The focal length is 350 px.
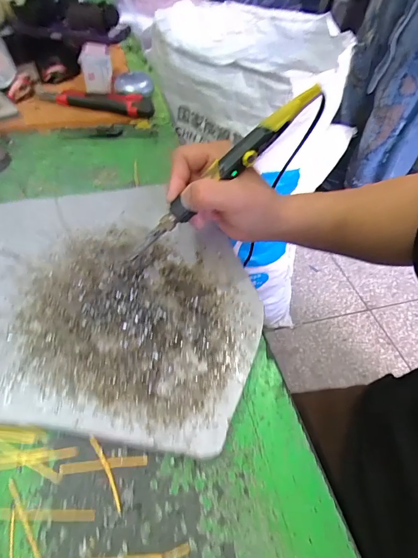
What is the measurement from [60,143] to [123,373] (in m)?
0.35

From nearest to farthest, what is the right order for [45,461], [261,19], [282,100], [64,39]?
[45,461] → [282,100] → [64,39] → [261,19]

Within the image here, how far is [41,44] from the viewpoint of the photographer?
1.891 feet

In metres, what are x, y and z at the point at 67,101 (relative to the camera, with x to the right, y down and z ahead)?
(-0.203, -0.254, 0.500)

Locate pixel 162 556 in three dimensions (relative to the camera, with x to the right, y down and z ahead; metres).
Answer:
(-0.026, 0.153, 0.193)

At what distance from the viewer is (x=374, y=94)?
3.716ft

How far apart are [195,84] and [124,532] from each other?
1.945 ft

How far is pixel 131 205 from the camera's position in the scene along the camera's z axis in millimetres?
362

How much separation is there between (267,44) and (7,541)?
2.902ft

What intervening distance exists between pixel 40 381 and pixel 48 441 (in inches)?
1.52

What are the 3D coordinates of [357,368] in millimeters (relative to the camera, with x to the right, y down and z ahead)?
(454, 272, 1064)

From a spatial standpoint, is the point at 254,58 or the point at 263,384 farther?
the point at 254,58

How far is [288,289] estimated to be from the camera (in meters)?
1.05

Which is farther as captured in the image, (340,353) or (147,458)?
(340,353)

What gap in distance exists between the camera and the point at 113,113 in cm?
49.7

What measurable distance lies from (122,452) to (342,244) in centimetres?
25.8

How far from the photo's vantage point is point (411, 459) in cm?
26.6

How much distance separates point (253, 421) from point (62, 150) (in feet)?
1.33

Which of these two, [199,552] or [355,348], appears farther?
[355,348]

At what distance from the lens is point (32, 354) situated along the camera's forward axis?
0.25 metres

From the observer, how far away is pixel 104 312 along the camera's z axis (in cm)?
27.9

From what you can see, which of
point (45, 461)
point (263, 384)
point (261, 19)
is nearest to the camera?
point (45, 461)

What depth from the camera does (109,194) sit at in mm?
377
